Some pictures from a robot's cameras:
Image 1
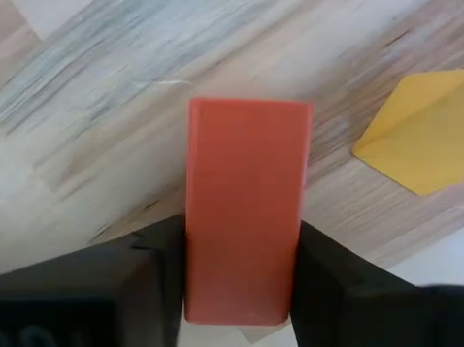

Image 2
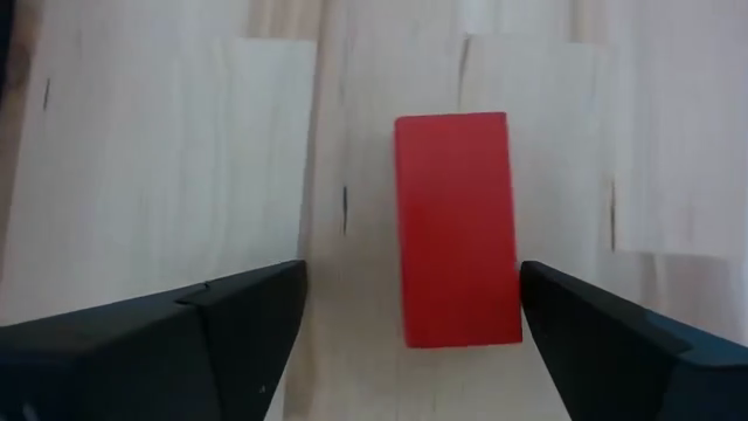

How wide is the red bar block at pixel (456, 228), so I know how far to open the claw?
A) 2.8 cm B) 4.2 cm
A
